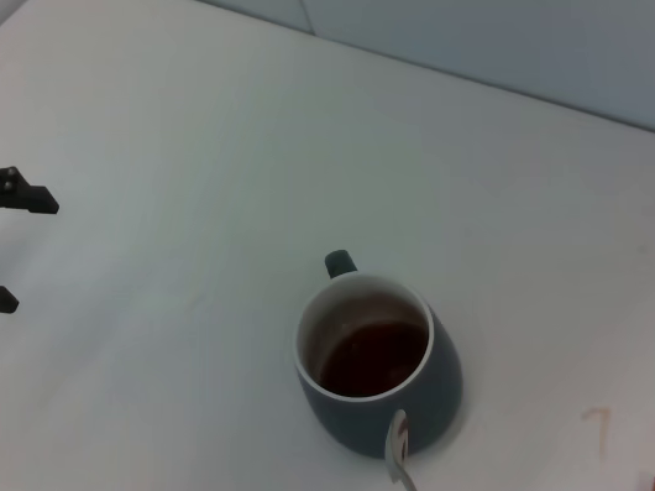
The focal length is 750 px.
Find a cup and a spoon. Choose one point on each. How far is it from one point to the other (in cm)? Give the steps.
Cup: at (357, 299), depth ≈ 44.2 cm
Spoon: at (396, 450), depth ≈ 42.3 cm
Difference across the image ≈ 8.5 cm
Depth difference = 44.2 − 42.3 = 1.9 cm
Straight-line distance = √(difference across the image² + depth difference²) = √(8.5² + 1.9²) = 8.7 cm
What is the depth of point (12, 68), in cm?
82.6
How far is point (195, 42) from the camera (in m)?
0.745
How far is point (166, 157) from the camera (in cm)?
66.7
